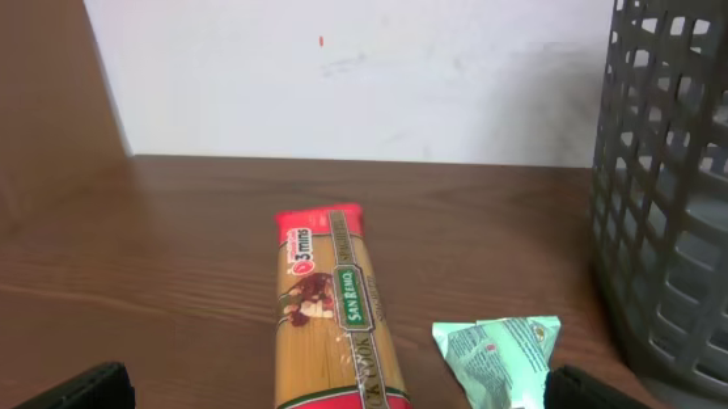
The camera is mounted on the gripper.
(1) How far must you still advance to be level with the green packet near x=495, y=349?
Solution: Roughly 133 millimeters ahead of the tips.
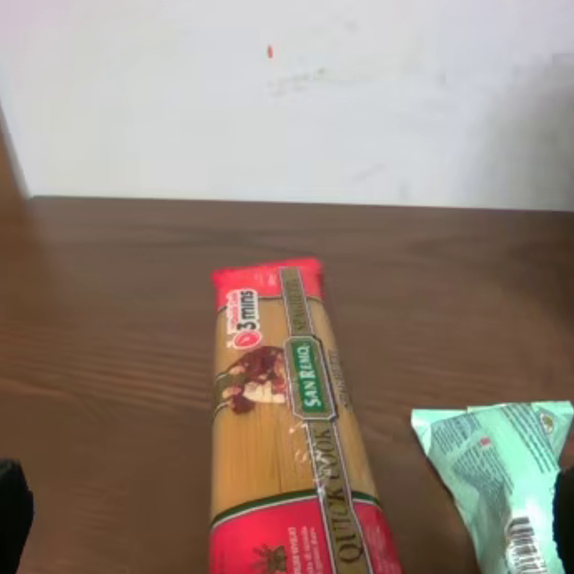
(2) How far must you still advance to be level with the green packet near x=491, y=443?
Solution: Roughly 133 millimeters ahead of the tips.
